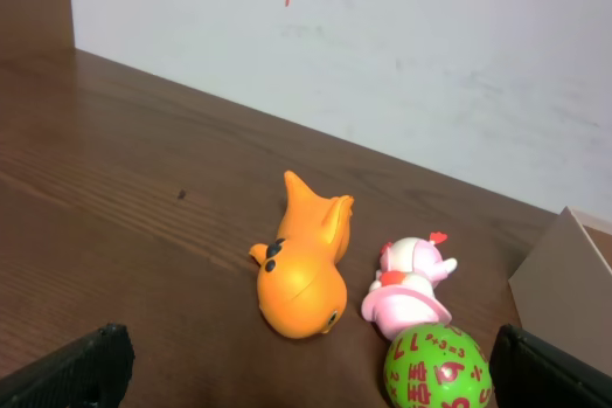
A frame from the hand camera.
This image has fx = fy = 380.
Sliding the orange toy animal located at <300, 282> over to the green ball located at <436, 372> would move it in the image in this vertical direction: down.
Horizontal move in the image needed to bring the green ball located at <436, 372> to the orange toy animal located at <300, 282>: left.
